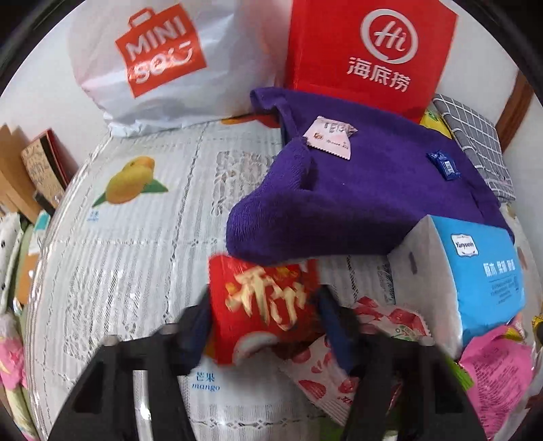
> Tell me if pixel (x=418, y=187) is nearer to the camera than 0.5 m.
Yep
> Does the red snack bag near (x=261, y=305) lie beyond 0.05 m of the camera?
Yep
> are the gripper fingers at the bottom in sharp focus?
No, the dark fingers at the bottom look blurry.
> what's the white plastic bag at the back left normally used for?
It's normally used for carrying or holding goods, like shopping.
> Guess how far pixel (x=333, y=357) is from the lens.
Approx. 0.080 m
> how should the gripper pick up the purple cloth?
Pinch a raised fold and lift slowly, since small items are resting on top of it.
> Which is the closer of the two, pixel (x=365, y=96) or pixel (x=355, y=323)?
Pixel (x=355, y=323)
